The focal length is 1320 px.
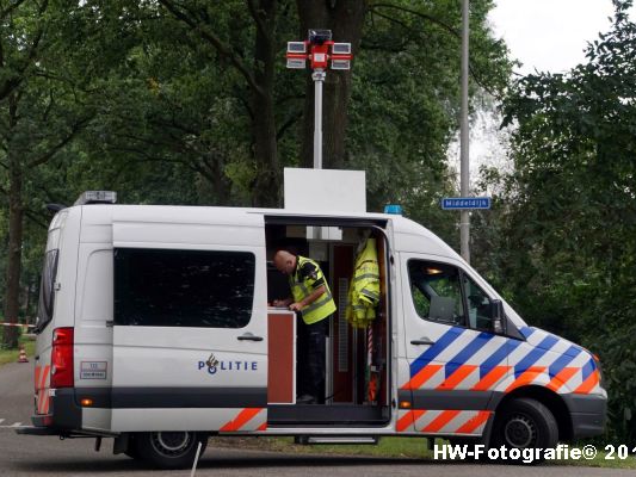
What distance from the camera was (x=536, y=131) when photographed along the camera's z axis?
1963 centimetres

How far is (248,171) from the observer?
25.8 m

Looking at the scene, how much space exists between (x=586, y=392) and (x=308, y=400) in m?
2.81

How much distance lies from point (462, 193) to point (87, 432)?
1336cm

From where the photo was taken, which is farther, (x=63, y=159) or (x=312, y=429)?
(x=63, y=159)

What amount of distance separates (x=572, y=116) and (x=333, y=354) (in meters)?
7.29

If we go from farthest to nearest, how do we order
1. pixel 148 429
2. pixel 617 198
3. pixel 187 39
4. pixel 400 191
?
1. pixel 400 191
2. pixel 187 39
3. pixel 617 198
4. pixel 148 429

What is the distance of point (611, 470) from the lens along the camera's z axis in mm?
12689

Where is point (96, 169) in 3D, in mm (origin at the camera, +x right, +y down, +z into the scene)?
(-6559, -2028, 39025)

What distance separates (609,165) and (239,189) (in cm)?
1451

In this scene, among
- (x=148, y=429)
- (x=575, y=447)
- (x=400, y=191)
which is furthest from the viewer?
(x=400, y=191)

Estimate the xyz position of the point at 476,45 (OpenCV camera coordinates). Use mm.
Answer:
(3574, -4340, 29787)

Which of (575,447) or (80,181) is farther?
(80,181)

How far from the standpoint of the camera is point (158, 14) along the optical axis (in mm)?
25467

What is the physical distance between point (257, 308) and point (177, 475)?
1.74 metres

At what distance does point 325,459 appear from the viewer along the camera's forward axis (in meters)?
13.6

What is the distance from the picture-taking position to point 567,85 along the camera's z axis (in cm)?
1948

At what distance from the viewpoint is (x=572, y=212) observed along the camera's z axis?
1937 centimetres

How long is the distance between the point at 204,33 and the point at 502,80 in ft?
26.7

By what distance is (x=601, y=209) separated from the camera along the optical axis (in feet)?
63.5

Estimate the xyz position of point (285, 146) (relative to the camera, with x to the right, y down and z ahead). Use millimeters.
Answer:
(-805, -2311, 33027)

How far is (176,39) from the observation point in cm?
2539
